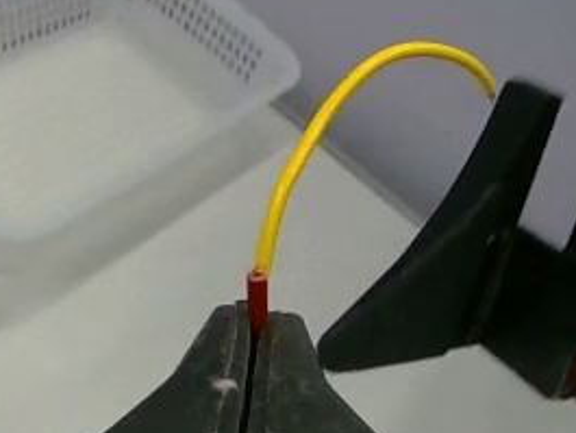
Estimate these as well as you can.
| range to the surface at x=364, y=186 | 86.3 centimetres |
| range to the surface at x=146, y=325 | 68.1 centimetres |
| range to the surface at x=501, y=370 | 76.7 centimetres |
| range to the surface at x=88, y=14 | 86.4 centimetres |
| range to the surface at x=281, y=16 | 89.9 centimetres |
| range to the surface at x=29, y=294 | 66.5 centimetres |
